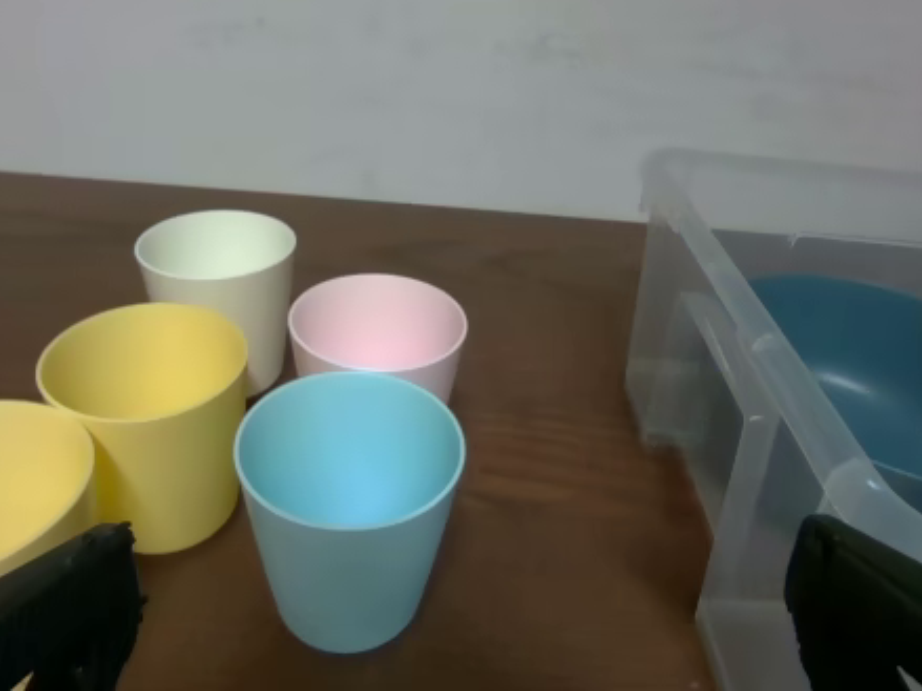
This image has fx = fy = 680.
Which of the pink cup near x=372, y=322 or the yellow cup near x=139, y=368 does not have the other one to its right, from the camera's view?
The pink cup
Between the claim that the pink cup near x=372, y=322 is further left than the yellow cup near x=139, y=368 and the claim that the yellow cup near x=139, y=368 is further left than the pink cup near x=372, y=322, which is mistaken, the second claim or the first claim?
The first claim
